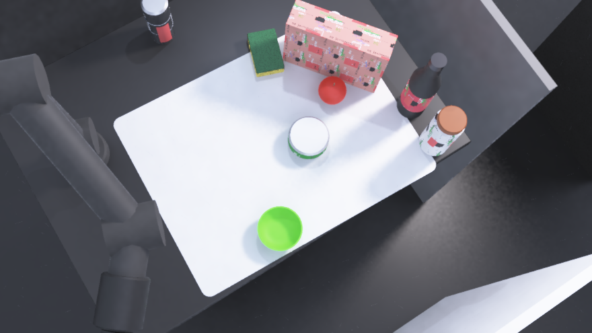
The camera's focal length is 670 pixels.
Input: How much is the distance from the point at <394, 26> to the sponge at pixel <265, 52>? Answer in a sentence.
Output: They're about 0.50 meters apart.
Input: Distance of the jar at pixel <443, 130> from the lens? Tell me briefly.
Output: Roughly 1.27 meters from the viewpoint.
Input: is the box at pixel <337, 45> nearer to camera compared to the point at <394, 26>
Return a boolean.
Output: true
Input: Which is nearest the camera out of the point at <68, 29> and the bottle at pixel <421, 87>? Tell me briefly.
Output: The bottle at pixel <421, 87>, I think.
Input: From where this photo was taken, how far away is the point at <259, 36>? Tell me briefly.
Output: Maybe 1.43 meters.
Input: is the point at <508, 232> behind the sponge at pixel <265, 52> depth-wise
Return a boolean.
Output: true
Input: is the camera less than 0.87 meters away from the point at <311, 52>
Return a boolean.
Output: false
